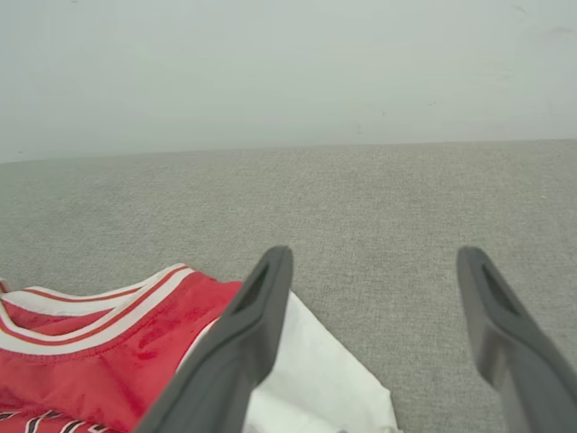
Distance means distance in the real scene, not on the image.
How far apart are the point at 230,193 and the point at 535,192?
281 mm

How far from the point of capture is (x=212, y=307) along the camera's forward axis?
28.5cm

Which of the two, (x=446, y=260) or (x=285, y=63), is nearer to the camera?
(x=446, y=260)

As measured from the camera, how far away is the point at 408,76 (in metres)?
0.559

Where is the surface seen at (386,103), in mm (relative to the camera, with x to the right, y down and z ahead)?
(140, -163, 591)

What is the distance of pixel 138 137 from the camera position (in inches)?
29.71

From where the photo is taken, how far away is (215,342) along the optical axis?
0.081 metres

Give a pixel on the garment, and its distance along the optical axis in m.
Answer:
[38, 367], 0.270 m

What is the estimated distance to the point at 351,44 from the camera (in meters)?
0.559

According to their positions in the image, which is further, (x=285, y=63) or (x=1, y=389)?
(x=285, y=63)

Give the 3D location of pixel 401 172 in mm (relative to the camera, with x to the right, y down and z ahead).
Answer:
(109, -44, 394)

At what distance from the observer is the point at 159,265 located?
0.351m

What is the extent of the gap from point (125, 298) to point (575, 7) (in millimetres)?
565

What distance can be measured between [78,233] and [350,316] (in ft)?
0.912

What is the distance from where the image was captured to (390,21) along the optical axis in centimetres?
52.7

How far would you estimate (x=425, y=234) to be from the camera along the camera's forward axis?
12.14 inches

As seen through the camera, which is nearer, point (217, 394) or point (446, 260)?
point (217, 394)

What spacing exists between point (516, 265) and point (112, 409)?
258mm
